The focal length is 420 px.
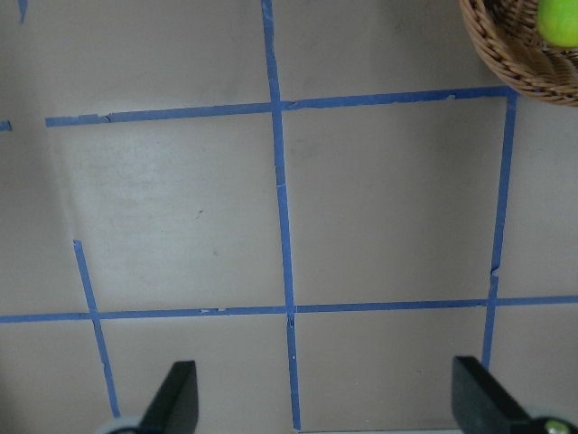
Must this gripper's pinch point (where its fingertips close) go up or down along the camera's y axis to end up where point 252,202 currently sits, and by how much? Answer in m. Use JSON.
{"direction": "up", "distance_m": 0.073}

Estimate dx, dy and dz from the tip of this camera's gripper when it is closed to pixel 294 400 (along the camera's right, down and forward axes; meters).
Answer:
(-0.007, 0.184, 0.392)

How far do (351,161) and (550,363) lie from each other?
14.07 inches

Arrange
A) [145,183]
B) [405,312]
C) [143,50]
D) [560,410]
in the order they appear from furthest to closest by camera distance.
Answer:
[560,410] > [405,312] > [145,183] > [143,50]

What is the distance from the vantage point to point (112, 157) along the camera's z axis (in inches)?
17.93

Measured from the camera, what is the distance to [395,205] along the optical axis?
45.8 cm

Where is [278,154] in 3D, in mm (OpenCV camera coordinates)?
(-13, -67, 445)

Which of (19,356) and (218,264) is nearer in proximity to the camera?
(218,264)

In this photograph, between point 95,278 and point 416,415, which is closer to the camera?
point 95,278

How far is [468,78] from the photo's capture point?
0.41 m

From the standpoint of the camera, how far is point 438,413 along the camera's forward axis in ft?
1.80

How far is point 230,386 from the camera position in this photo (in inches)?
21.63

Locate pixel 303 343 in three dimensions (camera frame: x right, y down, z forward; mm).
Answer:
(16, 156, 522)

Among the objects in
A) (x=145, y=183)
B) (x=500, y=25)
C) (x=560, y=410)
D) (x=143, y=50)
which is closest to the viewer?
(x=500, y=25)

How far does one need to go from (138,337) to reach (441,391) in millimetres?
391

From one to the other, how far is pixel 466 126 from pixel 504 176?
0.229ft

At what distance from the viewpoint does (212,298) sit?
19.97 inches

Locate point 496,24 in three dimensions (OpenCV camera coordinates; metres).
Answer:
(0.191, -0.178, 0.389)

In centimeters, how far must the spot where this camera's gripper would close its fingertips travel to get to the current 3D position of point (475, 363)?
5.5

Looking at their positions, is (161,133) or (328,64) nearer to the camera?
(328,64)

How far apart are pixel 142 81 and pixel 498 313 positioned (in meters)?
0.47

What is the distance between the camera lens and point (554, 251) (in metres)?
0.47

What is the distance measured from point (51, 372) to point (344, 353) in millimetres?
389

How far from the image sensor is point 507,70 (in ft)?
1.14

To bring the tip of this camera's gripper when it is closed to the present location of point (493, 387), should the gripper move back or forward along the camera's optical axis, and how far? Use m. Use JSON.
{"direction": "back", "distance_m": 0.039}

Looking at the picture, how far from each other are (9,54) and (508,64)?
47.5cm

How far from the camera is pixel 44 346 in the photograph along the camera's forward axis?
54.3 cm
